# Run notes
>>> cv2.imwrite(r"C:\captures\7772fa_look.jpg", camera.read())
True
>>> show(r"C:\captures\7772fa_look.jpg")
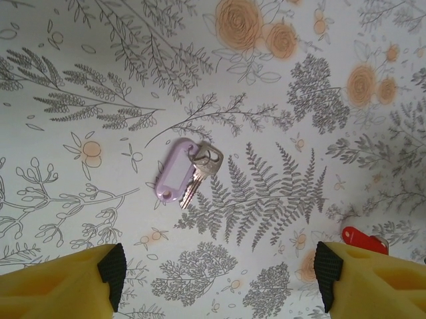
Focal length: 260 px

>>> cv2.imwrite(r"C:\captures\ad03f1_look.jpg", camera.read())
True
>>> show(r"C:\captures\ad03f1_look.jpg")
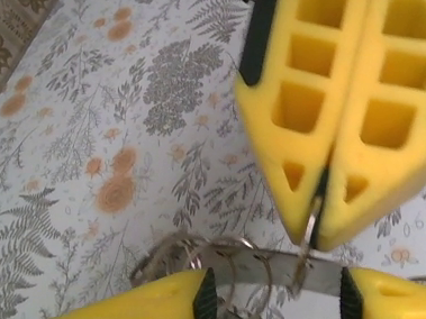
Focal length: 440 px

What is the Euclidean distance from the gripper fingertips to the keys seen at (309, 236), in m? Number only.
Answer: 0.013
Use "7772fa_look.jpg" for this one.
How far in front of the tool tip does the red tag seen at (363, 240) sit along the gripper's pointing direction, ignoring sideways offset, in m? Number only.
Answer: 0.145
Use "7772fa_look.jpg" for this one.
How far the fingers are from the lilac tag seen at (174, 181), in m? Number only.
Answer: 0.106
